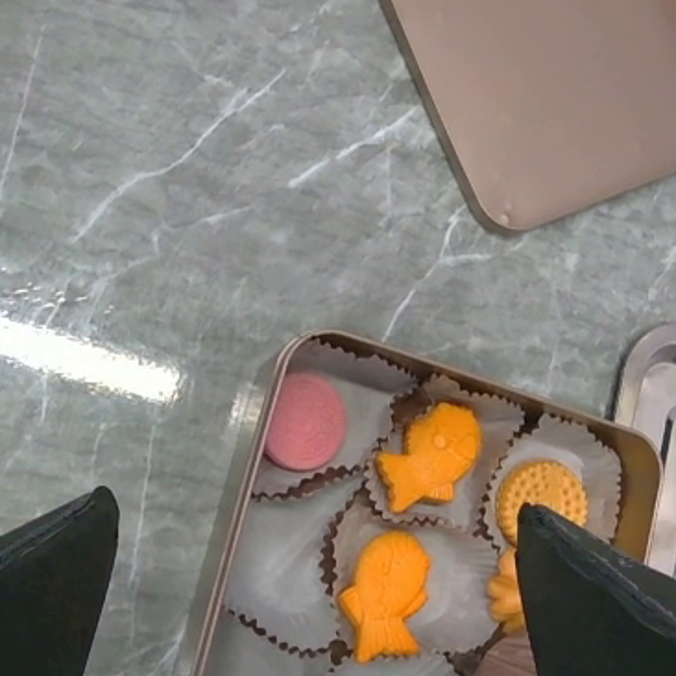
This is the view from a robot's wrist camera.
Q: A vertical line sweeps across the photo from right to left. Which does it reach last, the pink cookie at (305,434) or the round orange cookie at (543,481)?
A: the pink cookie
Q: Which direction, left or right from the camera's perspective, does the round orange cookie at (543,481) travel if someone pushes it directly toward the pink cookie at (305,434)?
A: left
